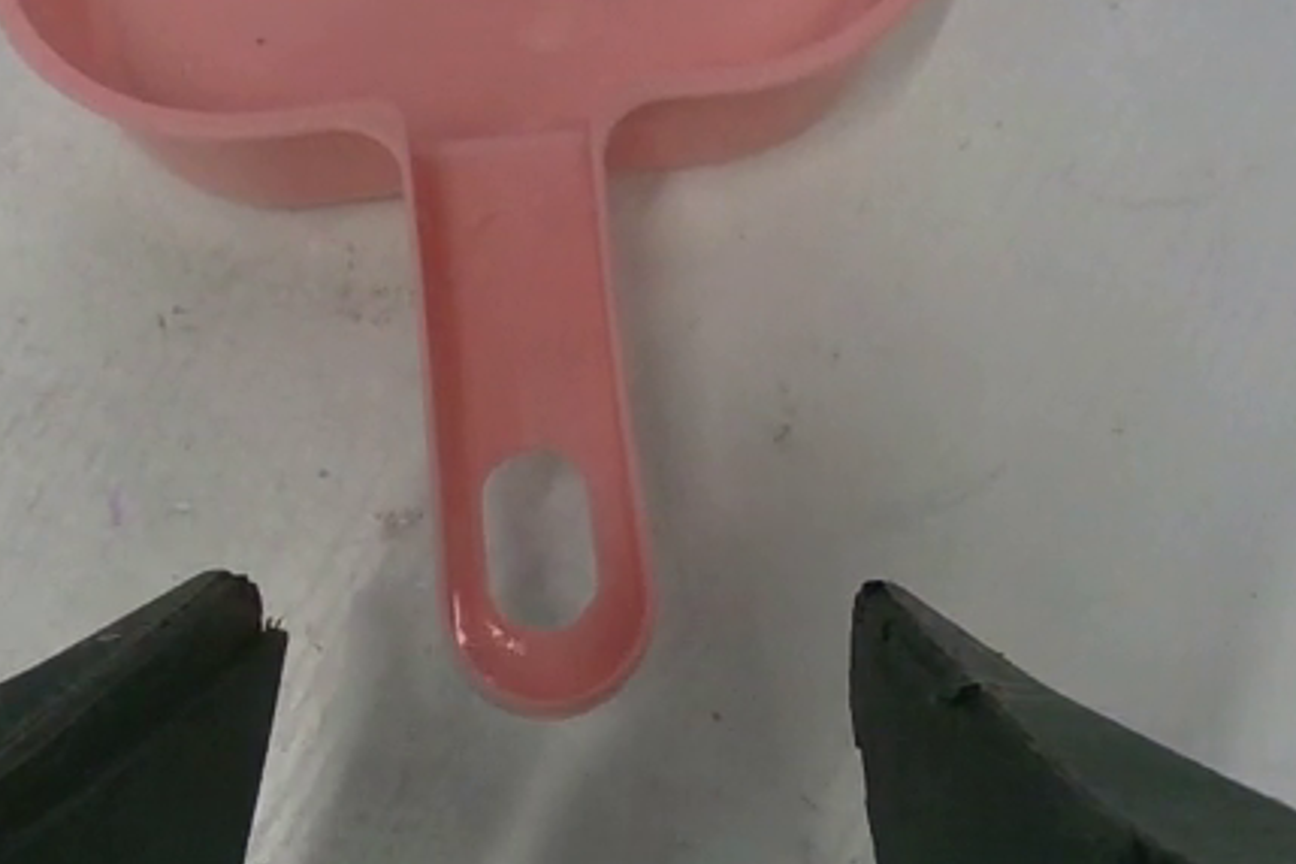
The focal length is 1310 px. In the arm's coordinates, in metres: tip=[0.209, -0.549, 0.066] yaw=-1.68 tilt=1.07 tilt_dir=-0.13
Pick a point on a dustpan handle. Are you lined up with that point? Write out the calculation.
Dustpan handle: at (542, 472)
Where the gripper would land if lowered vertically: (552, 606)
Gap right in the image ≈ -0.002 m
Gap up in the image ≈ 0.018 m
Image right, in the arm's axes = (cos(yaw), sin(yaw)) = (cos(-1.68), sin(-1.68)) = (-0.109, -0.994)
Image up, in the arm's axes = (-sin(yaw), cos(yaw)) = (0.994, -0.109)
Move = gap right × image right + gap up × image up = -0.002 × (-0.109, -0.994) + 0.018 × (0.994, -0.109) = (0.018, 0.000) m
Goal = tip + move = (0.209, -0.549) + (0.018, 0.000) = (0.227, -0.549) m
Distance to move = √(0.018² + 0.000²) = 0.018 m
Lined up (within 0.02 m)? 0.018 < 0.02, so yes
